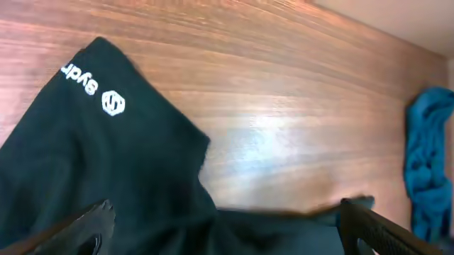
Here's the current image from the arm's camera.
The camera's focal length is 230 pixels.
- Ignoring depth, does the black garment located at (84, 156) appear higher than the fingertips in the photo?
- Yes.
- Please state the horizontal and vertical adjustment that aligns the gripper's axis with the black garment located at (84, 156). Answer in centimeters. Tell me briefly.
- It's 10.9 cm to the left and 2.4 cm down.
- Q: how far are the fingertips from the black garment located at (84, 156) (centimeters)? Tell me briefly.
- 13.5 cm in a straight line.
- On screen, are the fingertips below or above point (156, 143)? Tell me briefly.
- In the picture, the fingertips are below point (156, 143).
